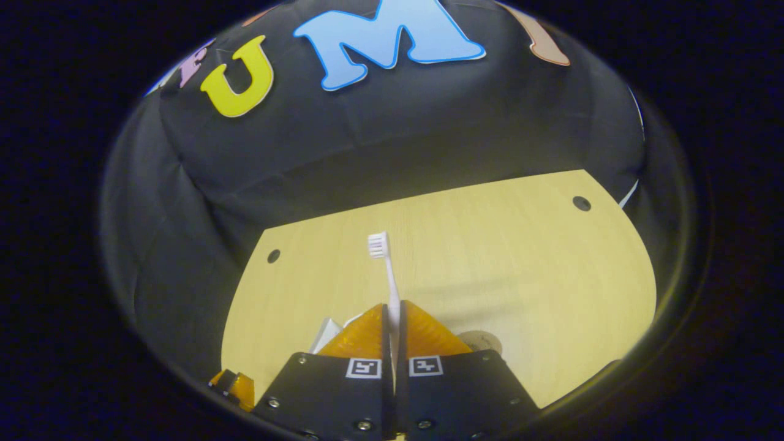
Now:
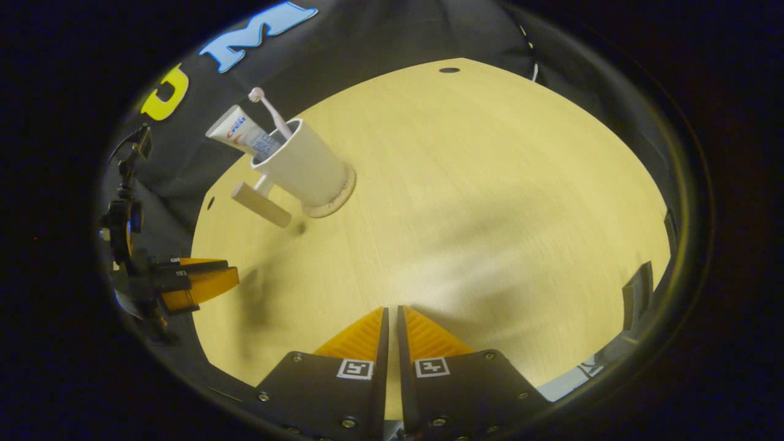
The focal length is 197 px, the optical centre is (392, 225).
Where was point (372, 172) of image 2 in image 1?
[519, 346]
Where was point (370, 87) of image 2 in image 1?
[506, 194]
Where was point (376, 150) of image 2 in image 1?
[526, 319]
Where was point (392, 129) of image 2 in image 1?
[542, 294]
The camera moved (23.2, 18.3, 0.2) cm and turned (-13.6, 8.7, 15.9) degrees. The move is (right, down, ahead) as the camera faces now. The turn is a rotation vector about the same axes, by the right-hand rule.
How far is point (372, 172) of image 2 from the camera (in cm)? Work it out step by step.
In image 1: (519, 346)
Lens distortion: too large to triangulate
Estimated depth ≈ 26.8 cm
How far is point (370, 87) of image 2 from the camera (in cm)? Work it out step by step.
In image 1: (506, 194)
Lens distortion: too large to triangulate
Estimated depth ≈ 42.2 cm
